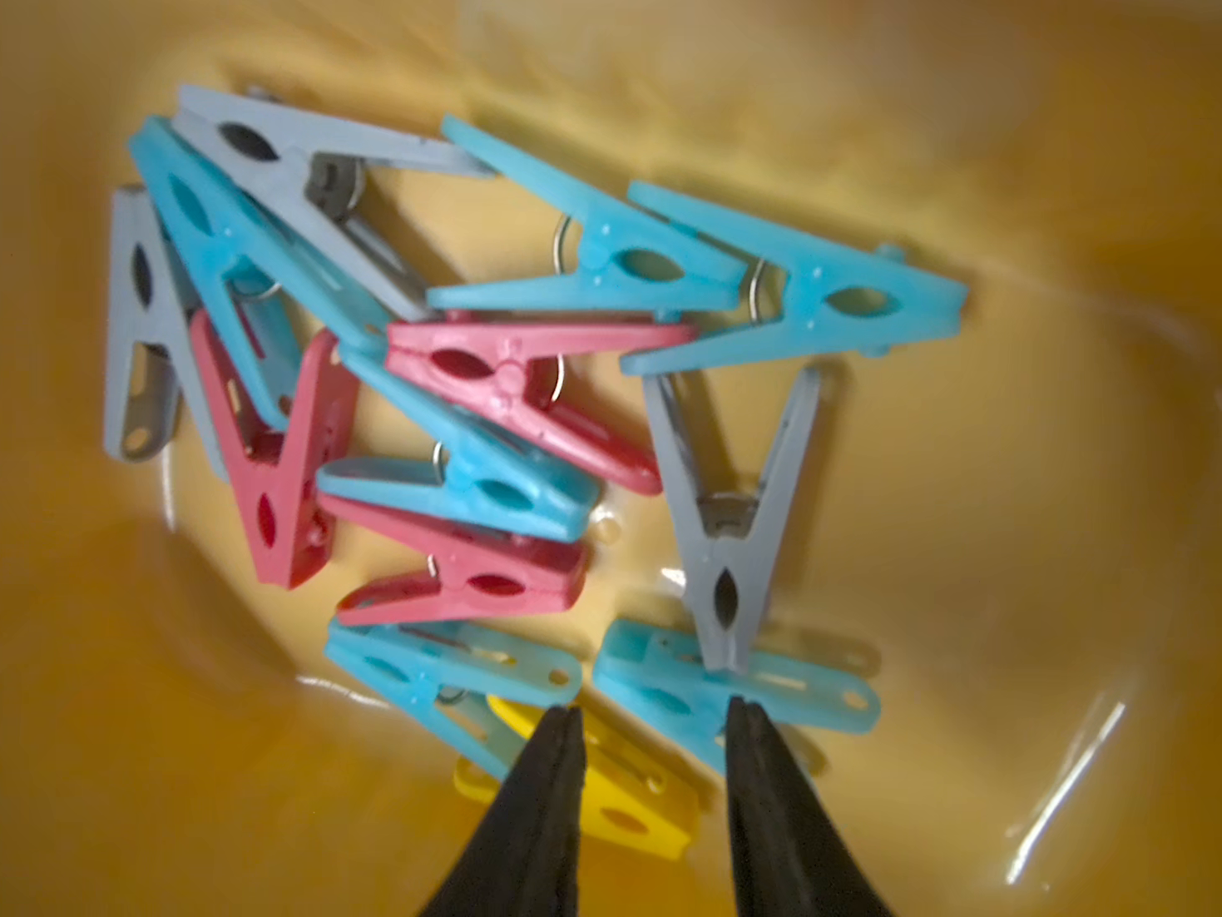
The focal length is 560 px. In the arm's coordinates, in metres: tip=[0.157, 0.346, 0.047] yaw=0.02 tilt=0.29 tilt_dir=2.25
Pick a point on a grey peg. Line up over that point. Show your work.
Grey peg: pixel (149, 287)
Spot straight below the gripper: (677, 660)
Offset right in the picture ≈ -0.106 m
Offset up in the picture ≈ 0.068 m
Picture right, in the arm's axes = (cos(yaw), sin(yaw)) = (cos(0.02), sin(0.02)) = (1.000, 0.020)
Picture up, in the arm's axes = (-sin(yaw), cos(yaw)) = (-0.020, 1.000)
Move = offset right × picture right + offset up × picture up = -0.106 × (1.000, 0.020) + 0.068 × (-0.020, 1.000) = (-0.107, 0.066) m
New position = tip + move = (0.157, 0.346) + (-0.107, 0.066) = (0.050, 0.412) m
Length of the move = √((-0.107)² + 0.066²) = 0.126 m
Lined up before moving (within 0.02 m)? 0.126 ≥ 0.02, so no
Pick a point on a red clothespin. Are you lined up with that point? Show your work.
Red clothespin: pixel (271, 461)
Spot straight below the gripper: (677, 660)
Offset right in the picture ≈ -0.082 m
Offset up in the picture ≈ 0.036 m
Picture right, in the arm's axes = (cos(yaw), sin(yaw)) = (cos(0.02), sin(0.02)) = (1.000, 0.020)
Picture up, in the arm's axes = (-sin(yaw), cos(yaw)) = (-0.020, 1.000)
Move = offset right × picture right + offset up × picture up = -0.082 × (1.000, 0.020) + 0.036 × (-0.020, 1.000) = (-0.083, 0.034) m
New position = tip + move = (0.157, 0.346) + (-0.083, 0.034) = (0.074, 0.380) m
Length of the move = √((-0.083)² + 0.034²) = 0.090 m
Lined up (within 0.02 m)? 0.090 ≥ 0.02, so no
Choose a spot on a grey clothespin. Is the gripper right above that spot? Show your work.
Grey clothespin: pixel (726, 527)
Spot straight below the gripper: (677, 660)
Offset right in the picture ≈ 0.010 m
Offset up in the picture ≈ 0.028 m
Picture right, in the arm's axes = (cos(yaw), sin(yaw)) = (cos(0.02), sin(0.02)) = (1.000, 0.020)
Picture up, in the arm's axes = (-sin(yaw), cos(yaw)) = (-0.020, 1.000)
Move = offset right × picture right + offset up × picture up = 0.010 × (1.000, 0.020) + 0.028 × (-0.020, 1.000) = (0.009, 0.028) m
New position = tip + move = (0.157, 0.346) + (0.009, 0.028) = (0.166, 0.374) m
Length of the move = √(0.009² + 0.028²) = 0.029 m
Lined up (within 0.02 m)? 0.029 ≥ 0.02, so no
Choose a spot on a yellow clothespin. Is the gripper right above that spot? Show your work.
Yellow clothespin: pixel (637, 804)
Spot straight below the gripper: (677, 660)
Offset right in the picture ≈ -0.008 m
Offset up in the picture ≈ -0.034 m
Picture right, in the arm's axes = (cos(yaw), sin(yaw)) = (cos(0.02), sin(0.02)) = (1.000, 0.020)
Picture up, in the arm's axes = (-sin(yaw), cos(yaw)) = (-0.020, 1.000)
Move = offset right × picture right + offset up × picture up = -0.008 × (1.000, 0.020) + (-0.034) × (-0.020, 1.000) = (-0.007, -0.034) m
New position = tip + move = (0.157, 0.346) + (-0.007, -0.034) = (0.150, 0.312) m
Length of the move = √((-0.007)² + (-0.034)²) = 0.035 m
Lined up (within 0.02 m)? 0.035 ≥ 0.02, so no
